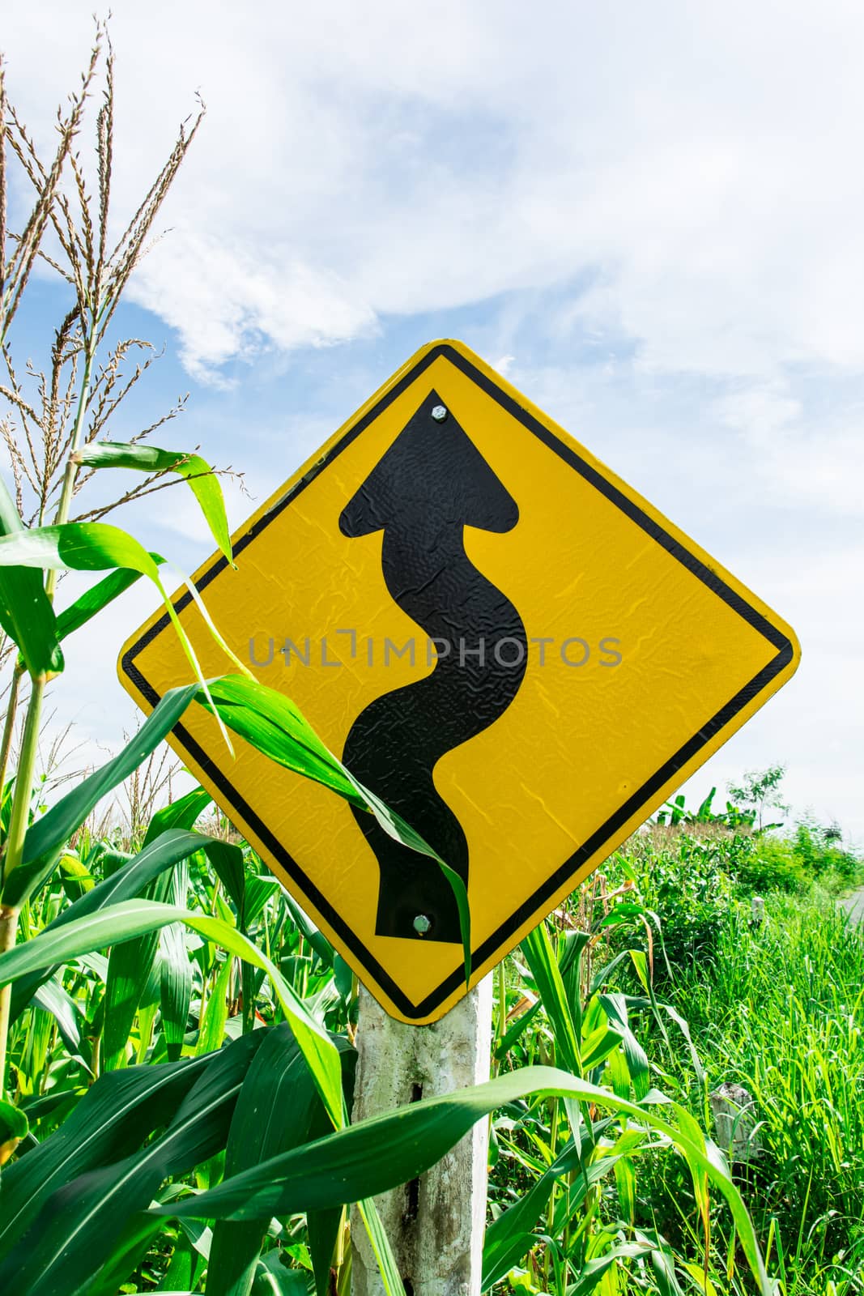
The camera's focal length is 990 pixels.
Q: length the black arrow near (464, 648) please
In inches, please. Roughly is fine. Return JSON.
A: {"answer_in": 27}
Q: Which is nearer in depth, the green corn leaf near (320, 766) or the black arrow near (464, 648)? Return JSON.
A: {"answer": "green corn leaf"}
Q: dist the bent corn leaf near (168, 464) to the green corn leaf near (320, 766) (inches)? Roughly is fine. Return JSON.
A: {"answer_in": 13}
